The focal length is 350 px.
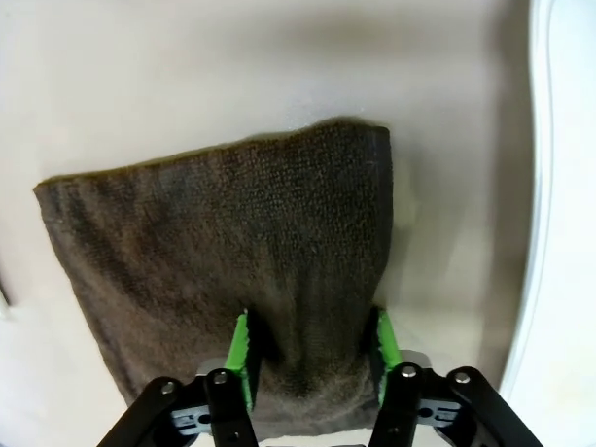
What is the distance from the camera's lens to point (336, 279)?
0.13m

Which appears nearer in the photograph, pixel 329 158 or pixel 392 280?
pixel 329 158

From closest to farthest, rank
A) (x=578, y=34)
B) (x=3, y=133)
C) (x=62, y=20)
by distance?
(x=578, y=34) < (x=62, y=20) < (x=3, y=133)

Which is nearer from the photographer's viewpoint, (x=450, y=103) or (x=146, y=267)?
(x=450, y=103)

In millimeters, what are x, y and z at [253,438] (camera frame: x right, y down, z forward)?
(-11, 52, 75)

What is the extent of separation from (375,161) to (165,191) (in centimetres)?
8.0

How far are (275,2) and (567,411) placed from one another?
0.28 meters

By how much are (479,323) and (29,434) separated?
50.1 cm

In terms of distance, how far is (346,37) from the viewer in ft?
0.36

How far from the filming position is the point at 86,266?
0.496 ft

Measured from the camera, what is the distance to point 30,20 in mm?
114

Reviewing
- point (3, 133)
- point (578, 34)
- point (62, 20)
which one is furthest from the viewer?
point (3, 133)

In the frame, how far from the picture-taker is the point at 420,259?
13.6cm

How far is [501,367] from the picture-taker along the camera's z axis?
0.15 meters

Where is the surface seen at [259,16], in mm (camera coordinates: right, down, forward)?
(-14, -72, 109)

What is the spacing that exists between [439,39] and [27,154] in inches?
7.54

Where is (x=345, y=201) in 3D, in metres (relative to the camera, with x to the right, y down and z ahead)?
(0.016, -0.008, 0.122)

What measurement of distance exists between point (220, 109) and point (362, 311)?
0.10 meters

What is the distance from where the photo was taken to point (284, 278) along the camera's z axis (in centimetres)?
13.5

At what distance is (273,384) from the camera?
0.15 m

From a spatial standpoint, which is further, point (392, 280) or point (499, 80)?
point (392, 280)

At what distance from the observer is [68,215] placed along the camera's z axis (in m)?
0.14

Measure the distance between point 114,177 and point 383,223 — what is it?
10.9 cm
